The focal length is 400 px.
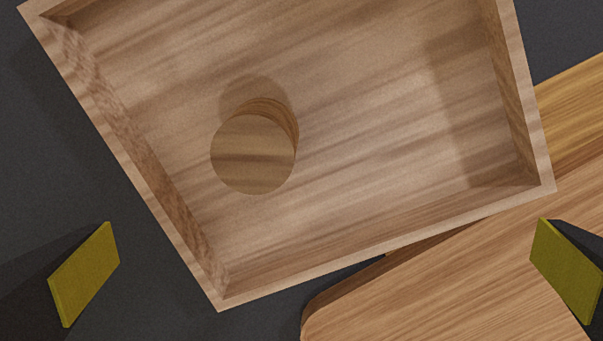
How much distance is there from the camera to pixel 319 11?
0.573ft

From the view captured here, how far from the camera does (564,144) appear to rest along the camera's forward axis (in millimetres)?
193

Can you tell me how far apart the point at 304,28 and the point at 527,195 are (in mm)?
125

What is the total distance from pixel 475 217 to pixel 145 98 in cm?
16.4

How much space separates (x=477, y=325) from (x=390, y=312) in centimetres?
5.2

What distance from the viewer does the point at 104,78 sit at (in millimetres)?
187

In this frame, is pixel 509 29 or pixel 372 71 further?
pixel 372 71

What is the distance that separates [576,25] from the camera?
17.5 cm

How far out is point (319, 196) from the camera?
20.6 centimetres

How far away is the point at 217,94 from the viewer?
19.0cm

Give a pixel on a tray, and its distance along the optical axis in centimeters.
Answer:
(355, 85), 18.5 centimeters

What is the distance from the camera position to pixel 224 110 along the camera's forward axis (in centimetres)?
19.2

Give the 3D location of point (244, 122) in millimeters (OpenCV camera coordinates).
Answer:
(-22, -19, 157)

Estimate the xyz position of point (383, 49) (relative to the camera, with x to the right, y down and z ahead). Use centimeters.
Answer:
(3.6, -5.4, 17.9)

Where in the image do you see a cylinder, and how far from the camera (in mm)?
(256, 146), 160 mm

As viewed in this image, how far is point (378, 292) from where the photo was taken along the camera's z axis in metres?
0.225

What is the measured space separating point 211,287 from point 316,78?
0.116 meters

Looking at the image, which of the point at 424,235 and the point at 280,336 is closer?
the point at 424,235
